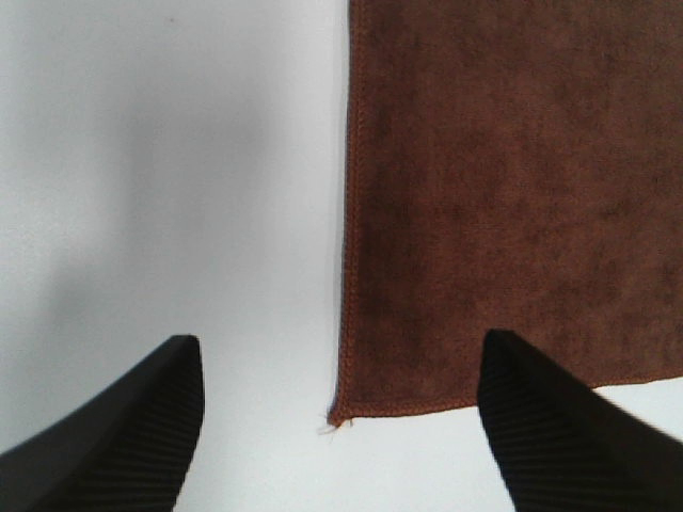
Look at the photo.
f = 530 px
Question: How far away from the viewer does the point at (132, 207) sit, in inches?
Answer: 6.5 inches

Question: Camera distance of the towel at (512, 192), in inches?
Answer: 8.5 inches

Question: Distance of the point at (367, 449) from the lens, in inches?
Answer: 8.0 inches

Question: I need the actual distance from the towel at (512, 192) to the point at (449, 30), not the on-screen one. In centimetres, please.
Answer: 6.9 centimetres

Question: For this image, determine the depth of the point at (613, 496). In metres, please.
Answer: 0.069 metres

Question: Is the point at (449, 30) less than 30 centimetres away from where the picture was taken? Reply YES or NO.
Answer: YES

